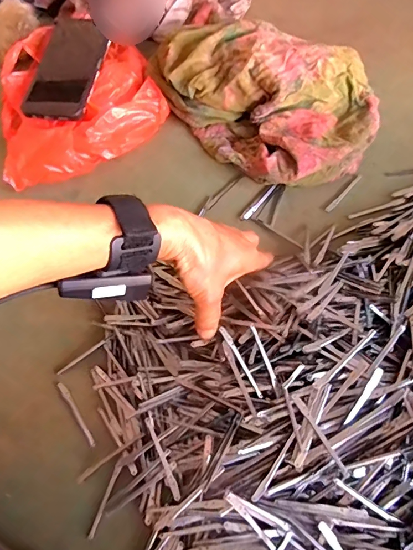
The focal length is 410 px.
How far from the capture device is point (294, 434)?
1.067ft

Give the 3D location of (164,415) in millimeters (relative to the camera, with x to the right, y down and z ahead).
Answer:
(-37, 124, 365)

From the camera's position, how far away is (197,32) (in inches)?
20.46

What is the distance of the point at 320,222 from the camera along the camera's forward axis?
46.1 cm

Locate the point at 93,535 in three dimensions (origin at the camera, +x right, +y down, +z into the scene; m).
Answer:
(-0.091, 0.208, 0.331)

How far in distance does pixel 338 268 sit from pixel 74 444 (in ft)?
0.942

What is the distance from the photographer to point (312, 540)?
1.019 ft

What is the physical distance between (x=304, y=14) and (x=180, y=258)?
1.811 feet

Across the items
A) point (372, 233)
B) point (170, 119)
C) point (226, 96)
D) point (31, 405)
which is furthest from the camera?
point (170, 119)

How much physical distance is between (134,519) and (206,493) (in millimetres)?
64

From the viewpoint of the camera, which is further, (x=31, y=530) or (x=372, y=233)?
(x=372, y=233)

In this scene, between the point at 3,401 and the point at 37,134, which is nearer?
the point at 3,401

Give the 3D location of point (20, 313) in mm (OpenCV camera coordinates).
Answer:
(-193, 40, 431)

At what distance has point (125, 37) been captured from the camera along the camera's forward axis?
0.661m

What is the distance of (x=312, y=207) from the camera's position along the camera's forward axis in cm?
47.1

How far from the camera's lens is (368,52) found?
58.3 centimetres

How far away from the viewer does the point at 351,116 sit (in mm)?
491

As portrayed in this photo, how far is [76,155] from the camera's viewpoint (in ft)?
1.619

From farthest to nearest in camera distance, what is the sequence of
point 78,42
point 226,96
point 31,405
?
point 78,42 > point 226,96 > point 31,405

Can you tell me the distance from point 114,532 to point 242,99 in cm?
45.7

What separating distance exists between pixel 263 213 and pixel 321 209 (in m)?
0.065

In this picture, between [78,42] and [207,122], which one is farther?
[78,42]

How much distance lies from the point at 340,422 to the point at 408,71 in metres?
0.485
